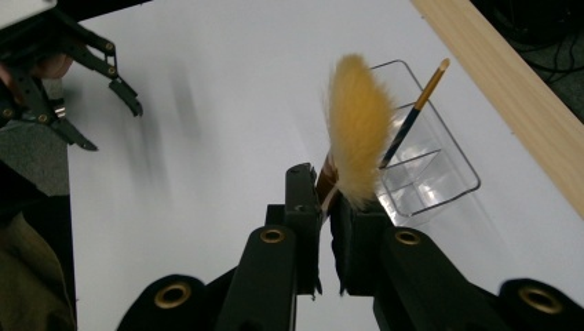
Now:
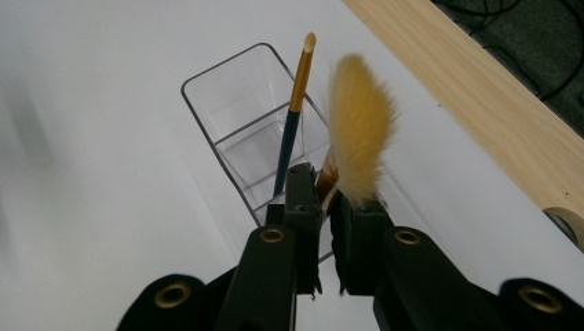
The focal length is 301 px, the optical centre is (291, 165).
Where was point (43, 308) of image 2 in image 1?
[186, 223]
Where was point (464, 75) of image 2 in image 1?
[536, 114]
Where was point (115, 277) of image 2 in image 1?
[240, 212]
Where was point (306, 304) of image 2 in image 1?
hidden
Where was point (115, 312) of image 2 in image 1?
[238, 237]
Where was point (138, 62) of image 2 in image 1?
[272, 60]
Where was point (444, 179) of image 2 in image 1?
[508, 191]
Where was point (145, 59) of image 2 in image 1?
[277, 59]
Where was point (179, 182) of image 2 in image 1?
[296, 154]
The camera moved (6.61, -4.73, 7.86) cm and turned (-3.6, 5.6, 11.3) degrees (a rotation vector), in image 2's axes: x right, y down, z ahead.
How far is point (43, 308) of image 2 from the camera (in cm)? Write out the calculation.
In image 1: (186, 223)
Lens distortion: small
Corrected for the turn = (186, 223) rotated by (3.6, -5.6, -11.3) degrees = (166, 228)
Shift in x = 166 - 43 = 123 px
Pixels from centre = 166 - 291 = -125 px
Depth = (focal length × move right - pixels from centre × move ahead) / shift = (301 × 6.61 - (-125) × 7.86) / 123 = (1989.61 - (-982.5)) / 123 = 2972.11 / 123 = 24.2 cm
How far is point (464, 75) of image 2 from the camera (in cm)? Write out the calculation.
In image 1: (536, 114)
Lens distortion: small
Corrected for the turn = (536, 114) rotated by (3.6, -5.6, -11.3) degrees = (479, 57)
Shift in y = 57 - 75 = -18 px
Pixels from centre = 57 - 165 = -108 px
Depth = (focal length × move down - pixels from centre × move ahead) / shift = (301 × (-4.73) - (-108) × 7.86) / (-18) = (-1423.73 - (-848.88)) / (-18) = -574.85 / (-18) = 31.9 cm
